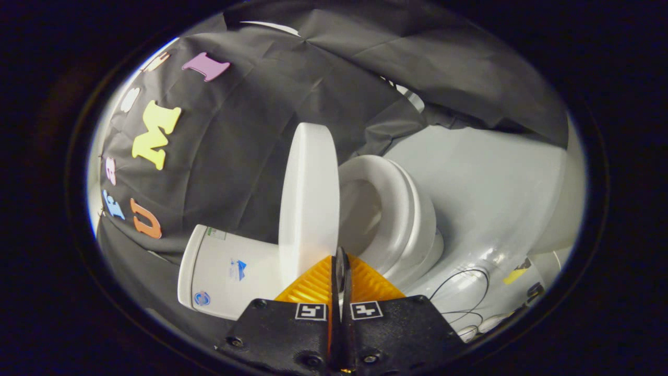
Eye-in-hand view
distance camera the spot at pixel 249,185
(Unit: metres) 0.897
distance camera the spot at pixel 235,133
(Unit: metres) 0.716
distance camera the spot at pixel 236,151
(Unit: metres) 0.768
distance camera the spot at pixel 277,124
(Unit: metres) 0.808
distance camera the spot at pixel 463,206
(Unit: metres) 0.503
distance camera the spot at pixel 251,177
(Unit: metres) 0.883
